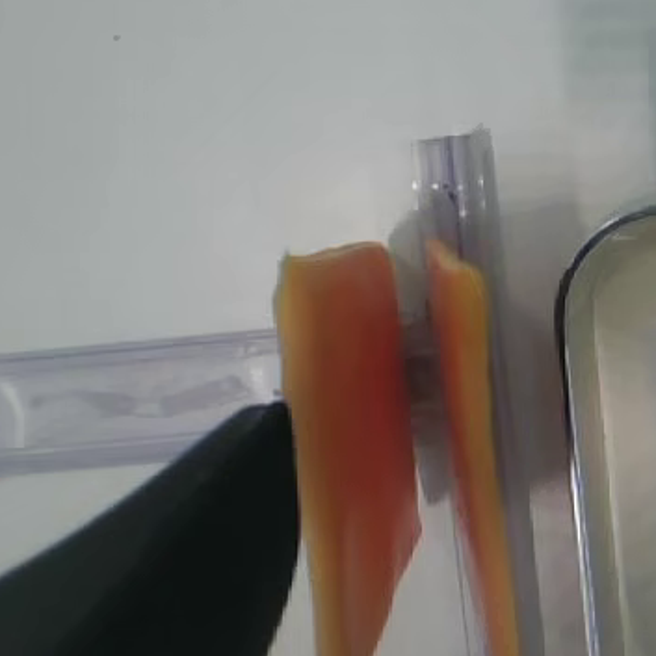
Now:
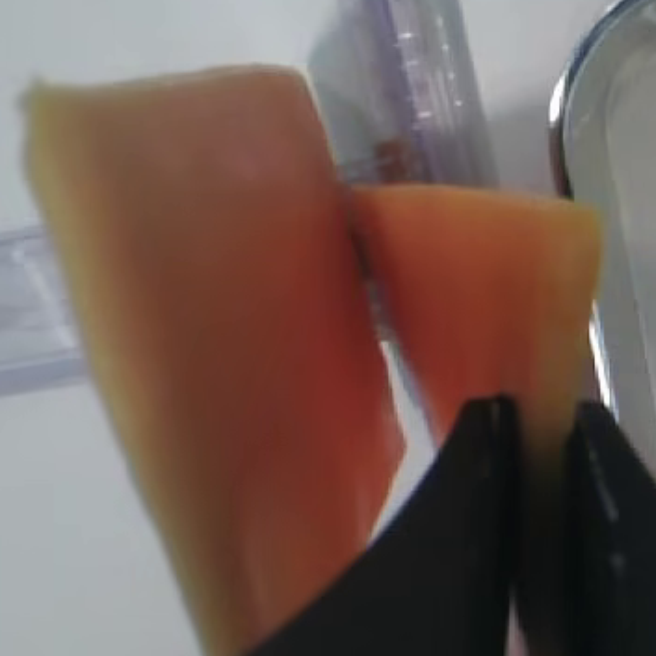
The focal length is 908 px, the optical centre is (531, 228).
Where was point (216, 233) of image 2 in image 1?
[345, 352]
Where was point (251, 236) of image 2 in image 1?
[359, 357]
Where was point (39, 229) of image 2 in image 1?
[166, 340]
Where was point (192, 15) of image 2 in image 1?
[310, 199]
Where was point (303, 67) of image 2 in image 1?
[386, 243]
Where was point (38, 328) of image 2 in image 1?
[147, 416]
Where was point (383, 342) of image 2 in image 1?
[415, 449]
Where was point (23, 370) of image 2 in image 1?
[128, 449]
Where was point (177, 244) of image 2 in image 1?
[331, 355]
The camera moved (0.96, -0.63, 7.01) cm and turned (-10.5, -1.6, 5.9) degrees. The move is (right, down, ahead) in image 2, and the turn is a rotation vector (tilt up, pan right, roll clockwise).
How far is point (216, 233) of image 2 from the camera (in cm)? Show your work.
Same point in image 1: (345, 352)
Lens distortion: small
With the camera's turn undone = (345, 352) rotated by (10.5, 1.6, -5.9) degrees = (378, 202)
Disparity in x = 378 - 216 = 162 px
Pixels from centre = 378 - 531 = -153 px
Depth = (focal length * move right - pixels from centre * move ahead) / disparity = (908 * 0.96 - (-153) * 7.01) / 162 = (871.68 - (-1072.53)) / 162 = 1944.21 / 162 = 12.0 cm
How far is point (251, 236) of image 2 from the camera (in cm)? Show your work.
Same point in image 1: (359, 357)
Lens distortion: small
With the camera's turn undone = (359, 357) rotated by (10.5, 1.6, -5.9) degrees = (392, 205)
Disparity in x = 392 - 251 = 141 px
Pixels from centre = 392 - 531 = -139 px
Depth = (focal length * move right - pixels from centre * move ahead) / disparity = (908 * 0.96 - (-139) * 7.01) / 141 = (871.68 - (-974.39)) / 141 = 1846.07 / 141 = 13.1 cm
